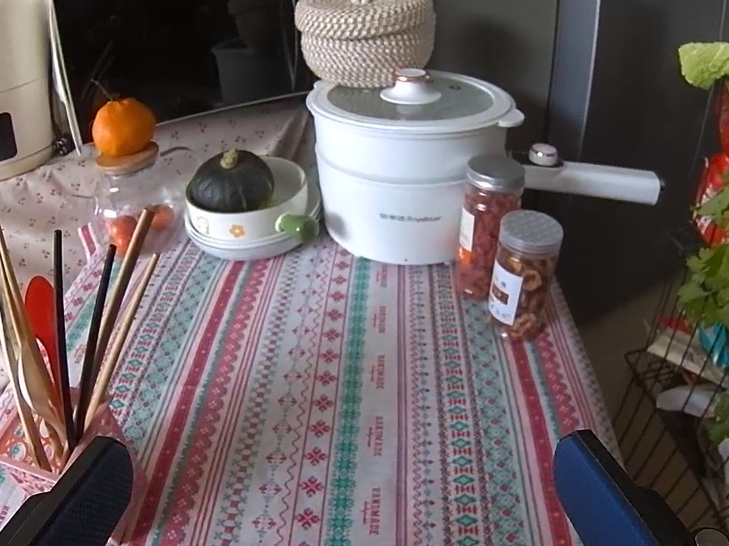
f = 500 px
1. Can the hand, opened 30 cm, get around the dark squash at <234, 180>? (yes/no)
yes
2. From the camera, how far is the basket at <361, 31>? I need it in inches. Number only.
20
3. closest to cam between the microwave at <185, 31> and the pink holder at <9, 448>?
pink holder
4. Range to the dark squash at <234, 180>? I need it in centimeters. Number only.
57
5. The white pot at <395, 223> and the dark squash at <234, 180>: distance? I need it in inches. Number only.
8
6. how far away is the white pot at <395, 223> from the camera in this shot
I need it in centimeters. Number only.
54
